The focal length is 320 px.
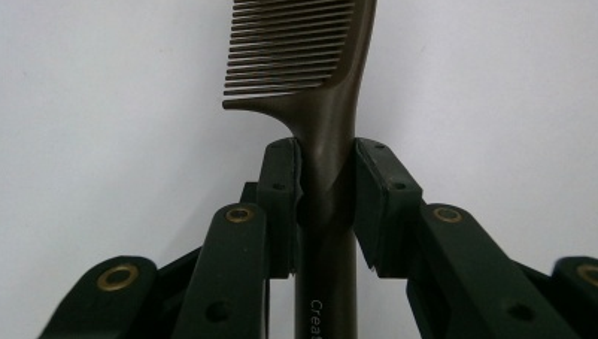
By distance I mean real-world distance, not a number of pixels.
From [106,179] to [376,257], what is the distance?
137mm

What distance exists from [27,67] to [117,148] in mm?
68

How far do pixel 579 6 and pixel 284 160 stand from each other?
20.6 centimetres

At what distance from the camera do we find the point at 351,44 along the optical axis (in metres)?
0.091

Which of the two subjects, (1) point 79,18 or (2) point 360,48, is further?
(1) point 79,18

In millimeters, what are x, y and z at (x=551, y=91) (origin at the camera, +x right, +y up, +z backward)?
(133, 41, -167)

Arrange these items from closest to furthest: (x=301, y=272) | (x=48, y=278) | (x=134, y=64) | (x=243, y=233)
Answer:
(x=243, y=233)
(x=301, y=272)
(x=48, y=278)
(x=134, y=64)

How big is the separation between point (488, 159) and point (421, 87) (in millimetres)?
49

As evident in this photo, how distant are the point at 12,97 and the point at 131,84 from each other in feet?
0.198

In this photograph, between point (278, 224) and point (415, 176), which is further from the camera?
point (415, 176)

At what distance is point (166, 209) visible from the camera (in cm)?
15.4

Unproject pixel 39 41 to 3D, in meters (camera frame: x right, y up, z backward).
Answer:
(-0.139, 0.069, -0.173)

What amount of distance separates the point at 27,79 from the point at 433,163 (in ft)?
0.695

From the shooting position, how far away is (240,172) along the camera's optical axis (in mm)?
158

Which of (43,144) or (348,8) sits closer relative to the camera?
(348,8)

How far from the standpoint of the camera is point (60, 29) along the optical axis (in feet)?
0.572

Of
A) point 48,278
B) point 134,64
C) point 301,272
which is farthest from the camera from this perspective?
point 134,64

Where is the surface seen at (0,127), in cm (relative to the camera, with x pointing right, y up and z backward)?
(-14.9, 2.1, -16.2)

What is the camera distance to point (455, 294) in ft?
0.177

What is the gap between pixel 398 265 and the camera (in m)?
0.078

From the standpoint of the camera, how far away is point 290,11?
0.095 metres

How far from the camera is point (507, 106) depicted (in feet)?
0.542

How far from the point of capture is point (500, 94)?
6.57 inches
